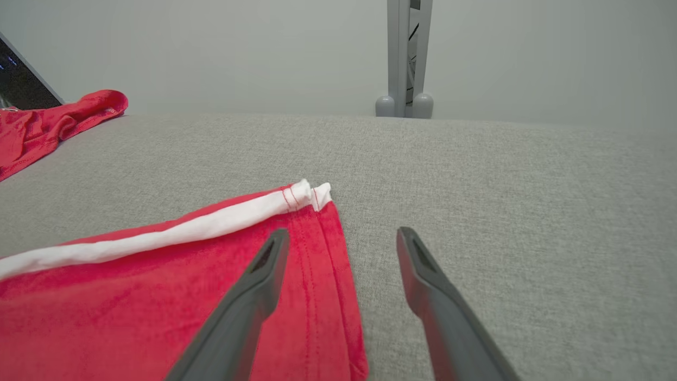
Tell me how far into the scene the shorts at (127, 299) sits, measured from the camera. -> ~14.0 cm
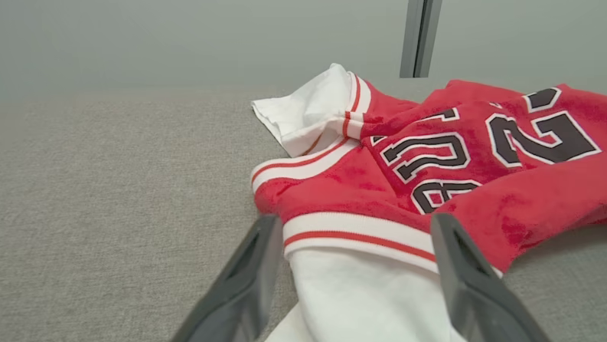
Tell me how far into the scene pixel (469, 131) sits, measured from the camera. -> ~23.5 cm
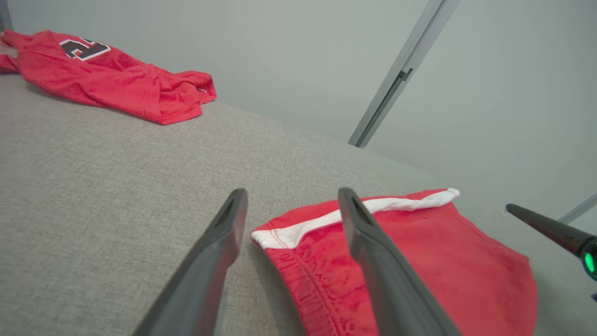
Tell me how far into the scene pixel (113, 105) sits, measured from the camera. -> ~24.8 cm
